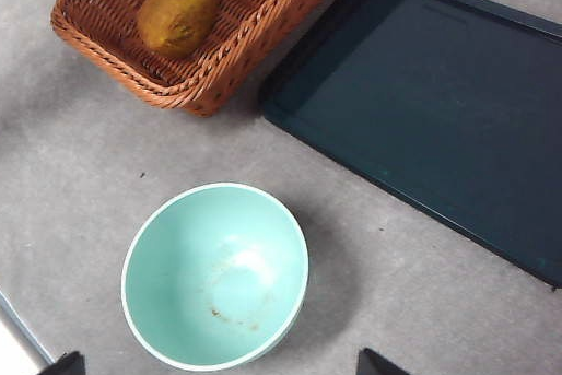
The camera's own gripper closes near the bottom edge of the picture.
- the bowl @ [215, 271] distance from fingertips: 23 cm.
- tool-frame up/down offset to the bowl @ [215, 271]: 7 cm down.
